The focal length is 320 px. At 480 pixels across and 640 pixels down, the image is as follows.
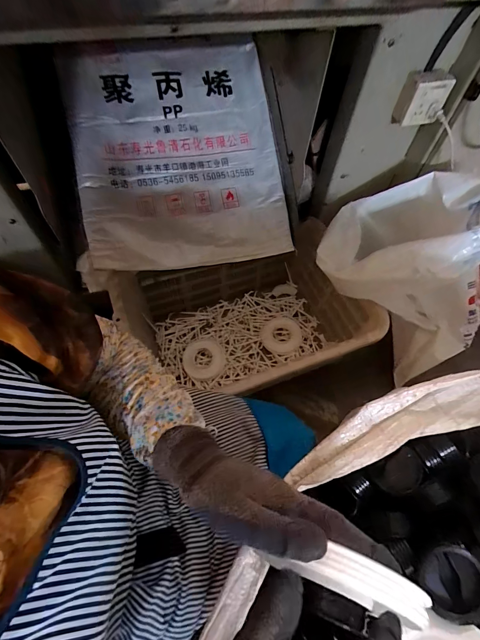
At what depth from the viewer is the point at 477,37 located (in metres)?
0.59

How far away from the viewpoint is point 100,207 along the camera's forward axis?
80.6 centimetres

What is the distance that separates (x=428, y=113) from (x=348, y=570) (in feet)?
2.72

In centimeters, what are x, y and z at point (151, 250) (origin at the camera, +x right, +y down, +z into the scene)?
(-23.6, -18.5, 83.7)

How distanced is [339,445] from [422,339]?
636mm

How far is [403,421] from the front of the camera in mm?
369

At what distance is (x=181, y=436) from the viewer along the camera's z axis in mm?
275

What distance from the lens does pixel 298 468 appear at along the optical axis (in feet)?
1.16

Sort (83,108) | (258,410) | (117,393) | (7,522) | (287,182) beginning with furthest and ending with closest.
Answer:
(287,182), (83,108), (258,410), (117,393), (7,522)

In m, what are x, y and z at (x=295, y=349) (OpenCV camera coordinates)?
(0.175, 0.092, 1.001)

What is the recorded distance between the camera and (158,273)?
85.4 centimetres

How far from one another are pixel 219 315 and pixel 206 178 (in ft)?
1.40

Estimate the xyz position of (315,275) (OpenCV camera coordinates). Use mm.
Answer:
(243, -144, 1013)

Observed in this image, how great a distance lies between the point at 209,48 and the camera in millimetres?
796

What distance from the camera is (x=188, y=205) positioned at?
2.908ft

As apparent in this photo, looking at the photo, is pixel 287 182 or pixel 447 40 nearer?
pixel 447 40

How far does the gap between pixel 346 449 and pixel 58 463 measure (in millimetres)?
297

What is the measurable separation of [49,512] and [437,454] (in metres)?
0.41

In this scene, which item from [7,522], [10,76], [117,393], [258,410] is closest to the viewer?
[7,522]

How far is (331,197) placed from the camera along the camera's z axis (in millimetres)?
861

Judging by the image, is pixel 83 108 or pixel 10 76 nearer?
pixel 10 76

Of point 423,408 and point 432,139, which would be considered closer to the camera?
point 423,408

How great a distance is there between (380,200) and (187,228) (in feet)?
1.67
